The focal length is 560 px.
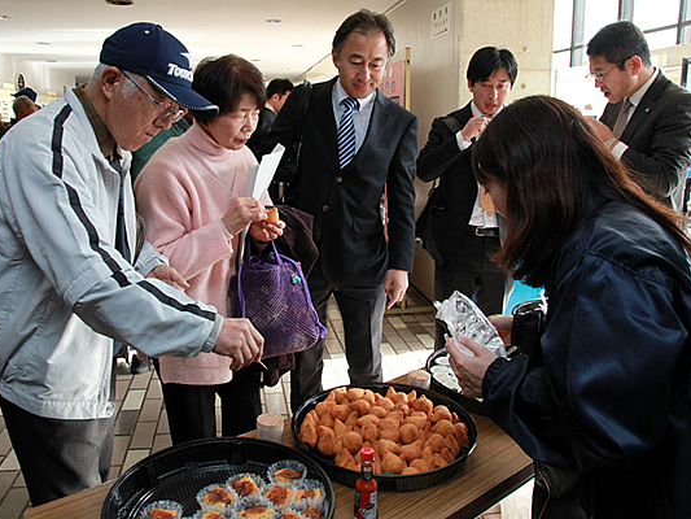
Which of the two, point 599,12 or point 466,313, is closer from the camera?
point 466,313

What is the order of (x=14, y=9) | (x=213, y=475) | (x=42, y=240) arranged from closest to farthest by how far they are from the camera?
(x=42, y=240) < (x=213, y=475) < (x=14, y=9)

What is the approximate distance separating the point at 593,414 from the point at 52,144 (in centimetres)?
117

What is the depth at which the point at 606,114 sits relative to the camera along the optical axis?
119 inches

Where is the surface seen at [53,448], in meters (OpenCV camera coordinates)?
(-0.70, 0.45, 1.33)

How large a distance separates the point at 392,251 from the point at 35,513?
5.25ft

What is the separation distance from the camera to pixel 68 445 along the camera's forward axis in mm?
1343

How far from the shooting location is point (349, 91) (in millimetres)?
2330

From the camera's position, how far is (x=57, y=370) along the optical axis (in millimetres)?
1272

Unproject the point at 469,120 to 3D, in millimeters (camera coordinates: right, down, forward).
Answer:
(584, -654, 2631)

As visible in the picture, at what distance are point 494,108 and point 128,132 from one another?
1.91 meters

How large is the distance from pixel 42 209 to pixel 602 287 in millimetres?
1069

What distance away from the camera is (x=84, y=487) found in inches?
55.2

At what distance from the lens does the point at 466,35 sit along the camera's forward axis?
407cm

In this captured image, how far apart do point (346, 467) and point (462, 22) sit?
3.61m

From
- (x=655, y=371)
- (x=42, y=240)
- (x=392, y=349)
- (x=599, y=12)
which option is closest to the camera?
(x=655, y=371)

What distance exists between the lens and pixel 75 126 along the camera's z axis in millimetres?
1249

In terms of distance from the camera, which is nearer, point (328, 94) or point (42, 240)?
point (42, 240)

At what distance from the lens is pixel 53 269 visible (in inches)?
43.8

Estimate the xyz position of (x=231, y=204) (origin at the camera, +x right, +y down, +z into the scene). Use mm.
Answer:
(-351, -170, 1716)

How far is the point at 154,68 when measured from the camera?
123cm

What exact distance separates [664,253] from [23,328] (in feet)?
4.27

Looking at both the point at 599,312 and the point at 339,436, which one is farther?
the point at 339,436
